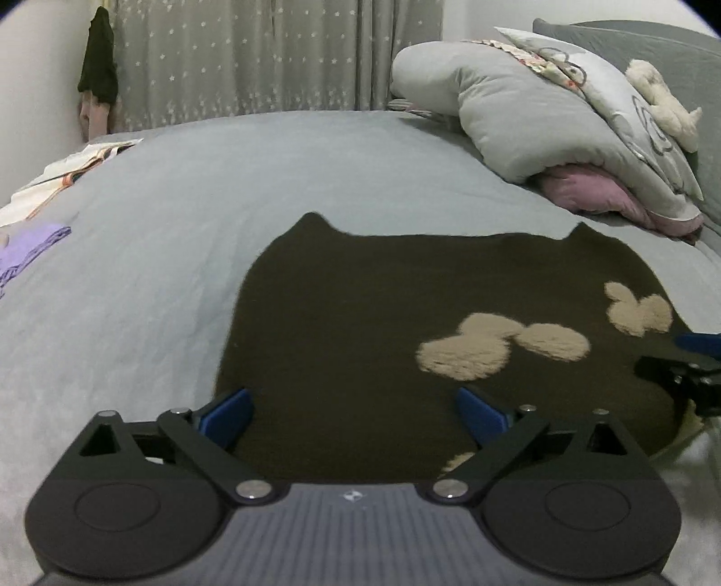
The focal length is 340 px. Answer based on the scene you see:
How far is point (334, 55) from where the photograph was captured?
5.670ft

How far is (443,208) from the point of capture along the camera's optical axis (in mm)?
419

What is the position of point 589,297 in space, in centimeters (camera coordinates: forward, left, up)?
(21.3, -18.3, 1.2)

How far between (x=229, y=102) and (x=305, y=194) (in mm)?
1976

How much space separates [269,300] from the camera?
0.20m

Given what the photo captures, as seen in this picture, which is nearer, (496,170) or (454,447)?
(454,447)

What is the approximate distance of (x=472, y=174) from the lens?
563 millimetres

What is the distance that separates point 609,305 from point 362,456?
0.22 metres

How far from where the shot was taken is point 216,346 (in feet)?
0.72

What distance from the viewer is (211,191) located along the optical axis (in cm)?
45.0

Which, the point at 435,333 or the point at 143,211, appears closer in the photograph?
the point at 435,333

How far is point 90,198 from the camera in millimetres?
490

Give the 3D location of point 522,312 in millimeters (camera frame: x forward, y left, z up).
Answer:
(197, -108, 0)

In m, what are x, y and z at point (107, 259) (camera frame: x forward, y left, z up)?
(0.308, 0.283, 0.060)

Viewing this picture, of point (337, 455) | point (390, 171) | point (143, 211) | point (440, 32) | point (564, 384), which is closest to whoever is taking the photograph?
point (337, 455)

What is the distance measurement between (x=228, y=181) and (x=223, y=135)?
0.47m

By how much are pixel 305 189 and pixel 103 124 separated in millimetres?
2089

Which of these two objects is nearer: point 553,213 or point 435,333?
point 435,333

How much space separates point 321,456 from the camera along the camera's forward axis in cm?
12.1

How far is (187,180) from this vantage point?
50.3cm

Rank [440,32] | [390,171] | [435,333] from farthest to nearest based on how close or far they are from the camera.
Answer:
1. [440,32]
2. [390,171]
3. [435,333]

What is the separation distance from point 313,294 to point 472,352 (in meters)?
0.10

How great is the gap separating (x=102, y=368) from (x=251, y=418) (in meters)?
0.15
